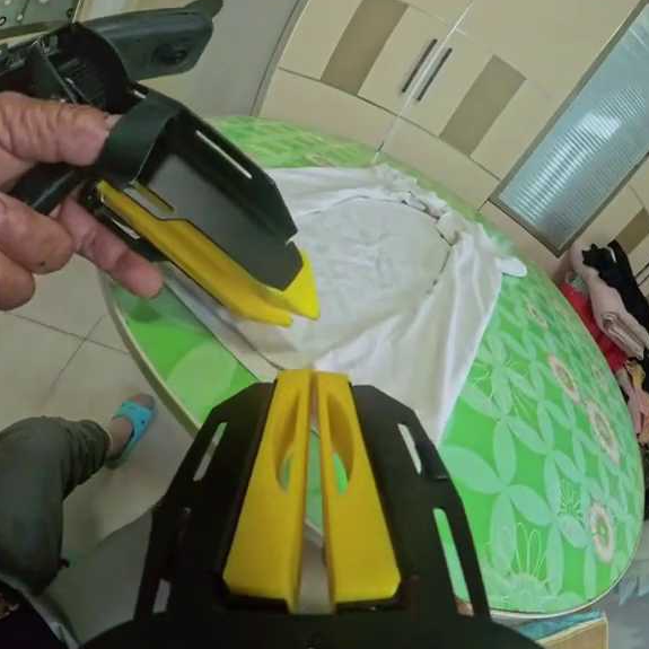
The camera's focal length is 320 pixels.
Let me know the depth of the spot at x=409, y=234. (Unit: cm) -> about 50.5 cm
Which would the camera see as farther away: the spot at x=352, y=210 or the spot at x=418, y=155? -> the spot at x=418, y=155
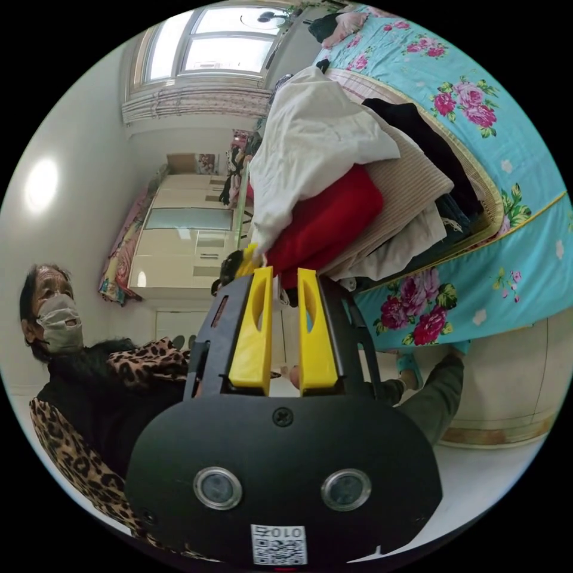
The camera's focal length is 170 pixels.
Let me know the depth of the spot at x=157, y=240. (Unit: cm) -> about 221.1 cm
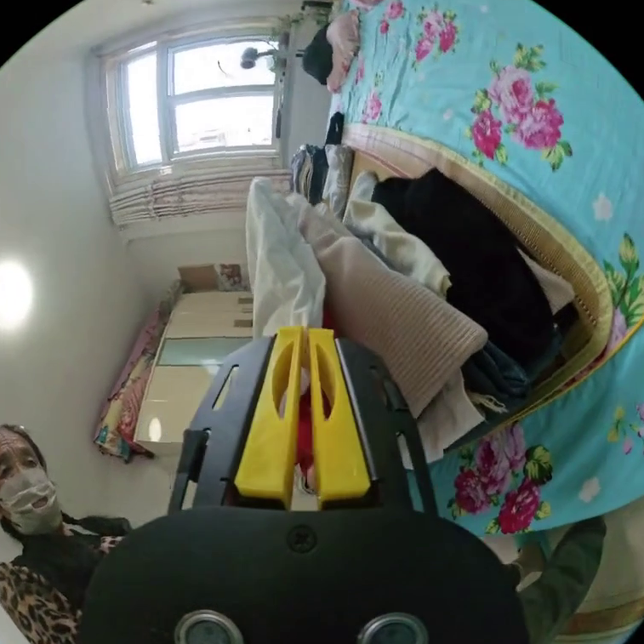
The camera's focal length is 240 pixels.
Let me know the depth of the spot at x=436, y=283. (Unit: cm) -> about 25.1 cm
